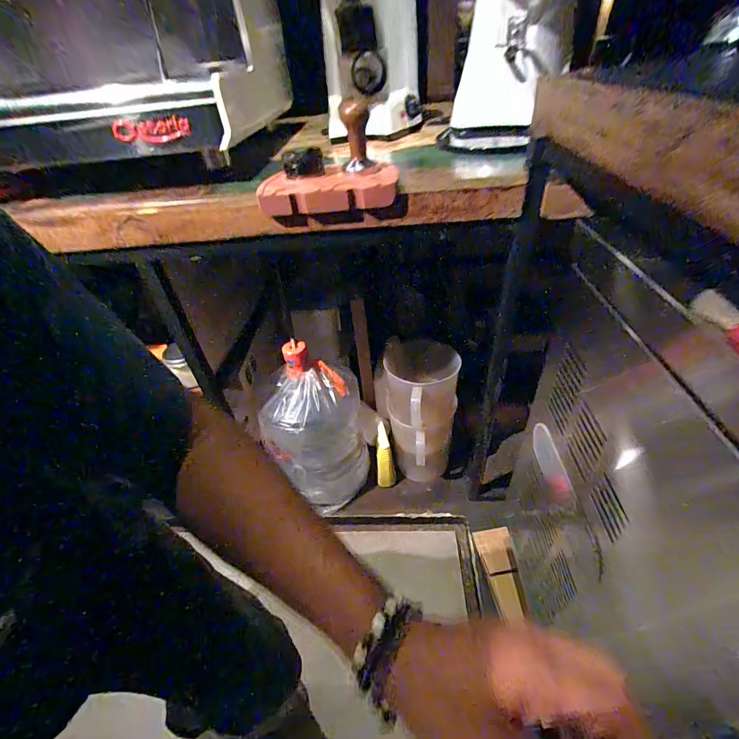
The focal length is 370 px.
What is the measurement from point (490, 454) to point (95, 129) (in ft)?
3.51

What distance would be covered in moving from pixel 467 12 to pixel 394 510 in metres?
1.21

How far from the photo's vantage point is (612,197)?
536 millimetres

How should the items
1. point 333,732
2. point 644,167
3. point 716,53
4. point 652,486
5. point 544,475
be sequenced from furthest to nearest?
point 544,475, point 652,486, point 333,732, point 644,167, point 716,53

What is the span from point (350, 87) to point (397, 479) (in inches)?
39.16

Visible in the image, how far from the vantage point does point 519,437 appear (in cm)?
100.2

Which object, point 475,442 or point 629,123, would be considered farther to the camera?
point 475,442

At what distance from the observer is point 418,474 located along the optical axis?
1.10m

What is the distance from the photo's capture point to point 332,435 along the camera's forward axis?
91.5 centimetres

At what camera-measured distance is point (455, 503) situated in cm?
103.8

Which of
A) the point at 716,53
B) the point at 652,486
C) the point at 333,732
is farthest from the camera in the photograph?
the point at 652,486

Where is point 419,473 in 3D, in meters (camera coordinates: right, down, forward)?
(0.149, 0.311, 1.100)

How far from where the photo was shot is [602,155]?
489 mm

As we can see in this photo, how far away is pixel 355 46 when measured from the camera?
25.36 inches

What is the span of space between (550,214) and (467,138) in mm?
273

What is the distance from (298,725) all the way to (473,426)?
761 mm

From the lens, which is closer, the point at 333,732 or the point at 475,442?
the point at 333,732

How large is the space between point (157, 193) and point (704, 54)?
70.9 centimetres

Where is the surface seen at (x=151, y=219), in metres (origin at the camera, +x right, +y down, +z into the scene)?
(-0.329, -0.227, 0.555)

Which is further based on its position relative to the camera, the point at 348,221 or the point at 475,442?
the point at 475,442

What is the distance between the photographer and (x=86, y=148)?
548 mm

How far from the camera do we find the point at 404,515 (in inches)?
41.17

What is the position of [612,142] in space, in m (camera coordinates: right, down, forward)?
(0.319, -0.298, 0.483)
